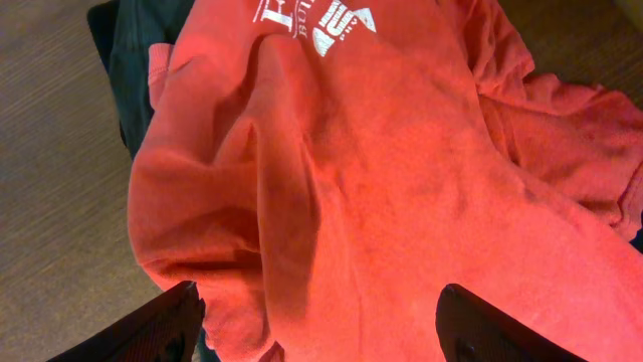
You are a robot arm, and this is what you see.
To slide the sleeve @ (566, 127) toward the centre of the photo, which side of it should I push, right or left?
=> Right
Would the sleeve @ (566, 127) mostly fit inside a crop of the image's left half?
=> No
